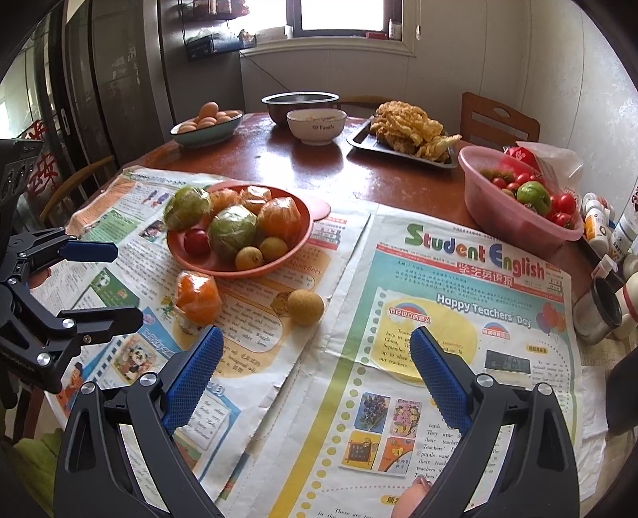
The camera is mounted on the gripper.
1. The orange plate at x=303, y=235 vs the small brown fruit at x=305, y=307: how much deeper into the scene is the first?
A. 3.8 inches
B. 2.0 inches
B. 2.0 inches
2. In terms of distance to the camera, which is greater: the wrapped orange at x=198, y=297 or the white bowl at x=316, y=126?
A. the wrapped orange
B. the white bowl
B. the white bowl
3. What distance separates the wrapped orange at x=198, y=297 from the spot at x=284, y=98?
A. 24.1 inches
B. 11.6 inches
A. 24.1 inches
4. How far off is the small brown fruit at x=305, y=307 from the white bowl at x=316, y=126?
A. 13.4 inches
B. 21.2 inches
A. 13.4 inches
